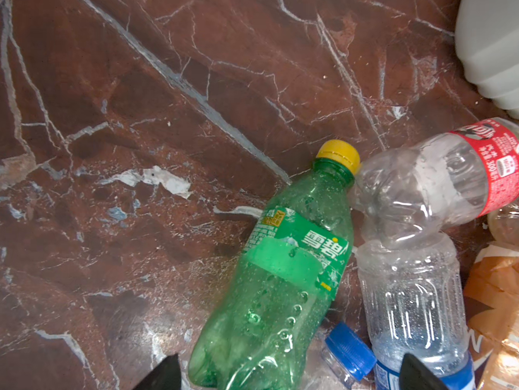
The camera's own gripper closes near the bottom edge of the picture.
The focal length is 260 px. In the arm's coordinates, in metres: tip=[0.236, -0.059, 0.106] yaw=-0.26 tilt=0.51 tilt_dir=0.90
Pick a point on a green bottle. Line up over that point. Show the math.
Green bottle: pixel (248, 358)
Spot straight below the gripper: (270, 330)
Gap right in the image: about -0.011 m
Gap up in the image: about -0.011 m
Image right, in the arm's axes = (cos(yaw), sin(yaw)) = (cos(-0.26), sin(-0.26)) = (0.966, -0.257)
Image up, in the arm's axes = (-sin(yaw), cos(yaw)) = (0.257, 0.966)
Move = gap right * image right + gap up * image up = -0.011 * (0.966, -0.257) + (-0.011) * (0.257, 0.966) = (-0.013, -0.008) m
New position = tip + move = (0.236, -0.059) + (-0.013, -0.008) = (0.223, -0.067) m
Length of the move = sqrt((-0.013)^2 + (-0.008)^2) = 0.015 m
Lined up already (within 0.02 m)? 0.015 < 0.02, so yes
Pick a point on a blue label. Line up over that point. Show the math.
Blue label: pixel (459, 382)
Spot straight below the gripper: (270, 330)
Gap right in the image: about 0.113 m
Gap up in the image: about -0.038 m
Image right, in the arm's axes = (cos(yaw), sin(yaw)) = (cos(-0.26), sin(-0.26)) = (0.966, -0.257)
Image up, in the arm's axes = (-sin(yaw), cos(yaw)) = (0.257, 0.966)
Move = gap right * image right + gap up * image up = 0.113 * (0.966, -0.257) + (-0.038) * (0.257, 0.966) = (0.099, -0.066) m
New position = tip + move = (0.236, -0.059) + (0.099, -0.066) = (0.335, -0.125) m
Length of the move = sqrt(0.099^2 + (-0.066)^2) = 0.119 m
Lined up already (within 0.02 m)? 0.119 >= 0.02, so no
